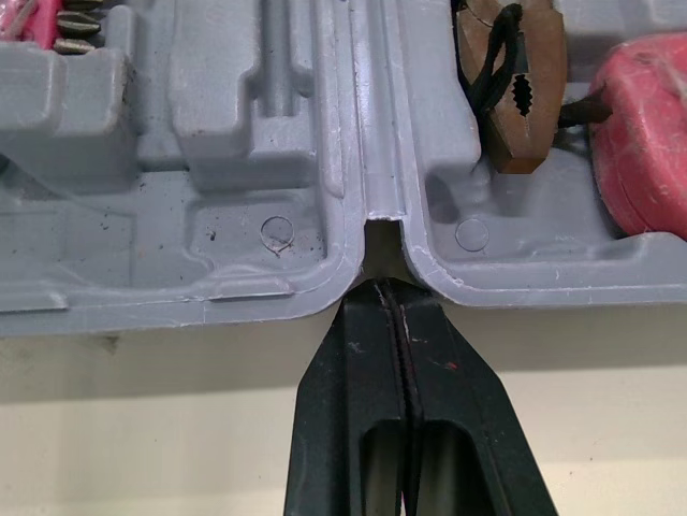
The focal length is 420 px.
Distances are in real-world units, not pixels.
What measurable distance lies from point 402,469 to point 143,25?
0.381 feet

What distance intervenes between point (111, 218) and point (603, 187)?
120mm

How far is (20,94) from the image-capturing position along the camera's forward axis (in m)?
0.09

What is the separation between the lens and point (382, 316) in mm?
77

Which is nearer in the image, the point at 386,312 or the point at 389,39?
the point at 386,312

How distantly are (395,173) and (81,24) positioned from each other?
90 millimetres

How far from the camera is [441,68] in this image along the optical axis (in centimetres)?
10.1

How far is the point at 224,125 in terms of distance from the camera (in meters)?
0.09

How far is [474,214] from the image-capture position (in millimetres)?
103

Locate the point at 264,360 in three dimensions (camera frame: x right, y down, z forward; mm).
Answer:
(-19, 23, 97)

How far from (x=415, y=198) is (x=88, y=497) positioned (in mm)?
96

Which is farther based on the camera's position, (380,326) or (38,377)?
(38,377)

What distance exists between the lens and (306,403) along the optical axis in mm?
61

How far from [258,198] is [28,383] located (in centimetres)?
6.7

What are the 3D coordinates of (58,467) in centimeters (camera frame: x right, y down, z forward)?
(-6.4, 4.6, 9.2)

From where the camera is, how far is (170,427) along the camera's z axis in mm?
94

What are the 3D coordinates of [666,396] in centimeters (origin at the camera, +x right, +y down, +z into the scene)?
(7.5, 3.2, 9.8)

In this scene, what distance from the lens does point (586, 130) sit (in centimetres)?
11.1

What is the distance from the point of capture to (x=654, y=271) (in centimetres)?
8.9

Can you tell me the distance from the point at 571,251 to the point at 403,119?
0.167ft
